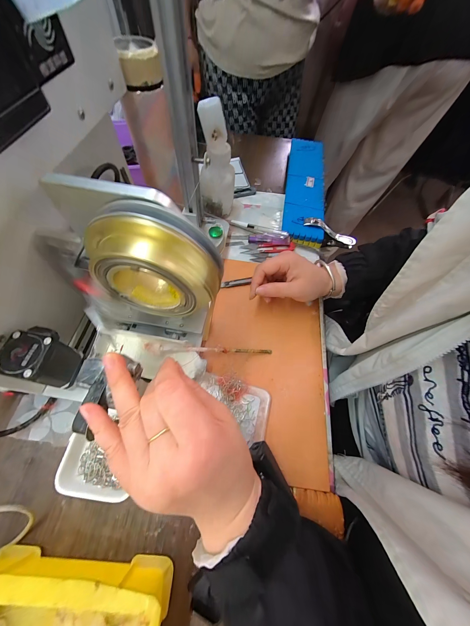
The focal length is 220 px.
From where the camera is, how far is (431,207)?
63.28 inches

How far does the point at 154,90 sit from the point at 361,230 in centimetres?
181.5

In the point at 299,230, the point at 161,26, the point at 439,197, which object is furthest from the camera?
the point at 439,197

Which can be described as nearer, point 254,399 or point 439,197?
point 254,399

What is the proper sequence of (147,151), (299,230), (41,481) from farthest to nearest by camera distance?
(299,230) > (147,151) > (41,481)

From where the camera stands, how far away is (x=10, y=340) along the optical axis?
209mm

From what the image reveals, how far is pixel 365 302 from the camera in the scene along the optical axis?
354 millimetres

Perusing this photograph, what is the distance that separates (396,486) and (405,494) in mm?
11

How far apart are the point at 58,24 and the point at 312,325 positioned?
0.40m

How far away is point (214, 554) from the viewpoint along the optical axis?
6.27 inches

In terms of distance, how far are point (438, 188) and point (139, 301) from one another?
215.2cm

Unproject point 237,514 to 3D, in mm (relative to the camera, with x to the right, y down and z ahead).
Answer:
(2, 150, 164)

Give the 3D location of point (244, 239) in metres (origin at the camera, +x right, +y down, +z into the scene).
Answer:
(0.019, -0.145, 0.434)

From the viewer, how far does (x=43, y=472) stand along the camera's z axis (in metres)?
0.25

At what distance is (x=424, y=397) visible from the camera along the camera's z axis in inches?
8.64

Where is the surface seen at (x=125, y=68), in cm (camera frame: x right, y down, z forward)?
(-12.8, -28.6, 25.9)

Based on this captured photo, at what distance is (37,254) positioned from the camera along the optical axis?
22.5 centimetres

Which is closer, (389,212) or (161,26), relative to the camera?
(161,26)

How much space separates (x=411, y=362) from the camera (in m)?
0.22

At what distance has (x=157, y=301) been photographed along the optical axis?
0.724 feet

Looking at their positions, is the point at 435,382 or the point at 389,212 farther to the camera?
the point at 389,212

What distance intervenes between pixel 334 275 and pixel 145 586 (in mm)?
405

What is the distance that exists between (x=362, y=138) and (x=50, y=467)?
1.14m
